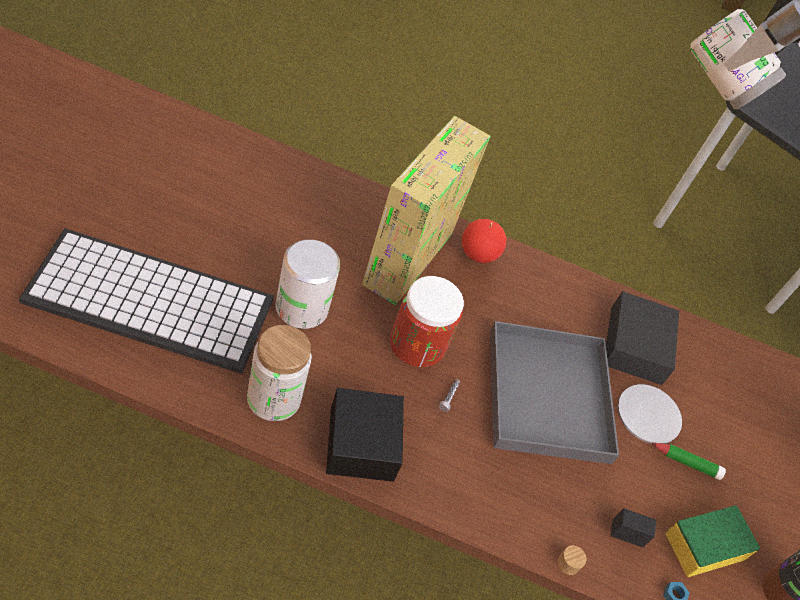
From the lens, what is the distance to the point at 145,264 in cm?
125.6

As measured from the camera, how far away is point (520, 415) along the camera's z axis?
125.6 centimetres

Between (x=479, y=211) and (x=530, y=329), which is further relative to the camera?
(x=479, y=211)

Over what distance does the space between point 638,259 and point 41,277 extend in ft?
5.636

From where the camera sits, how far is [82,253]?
1.245 m

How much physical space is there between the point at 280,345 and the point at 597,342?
496 mm

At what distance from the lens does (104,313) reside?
119.6cm

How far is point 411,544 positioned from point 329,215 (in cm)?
80.0

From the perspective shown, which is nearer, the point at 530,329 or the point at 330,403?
the point at 330,403

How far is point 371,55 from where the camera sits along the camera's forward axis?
2.789 metres

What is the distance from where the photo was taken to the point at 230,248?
1.325 metres

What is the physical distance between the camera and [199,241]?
1321 millimetres

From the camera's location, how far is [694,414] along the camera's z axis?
4.345 ft

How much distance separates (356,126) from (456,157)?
1407 millimetres

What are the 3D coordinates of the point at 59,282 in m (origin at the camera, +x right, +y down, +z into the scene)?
(-0.445, -0.023, 1.210)

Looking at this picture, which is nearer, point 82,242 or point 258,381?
point 258,381

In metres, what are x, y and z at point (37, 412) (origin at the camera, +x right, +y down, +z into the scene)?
(-0.737, 0.229, 1.882)
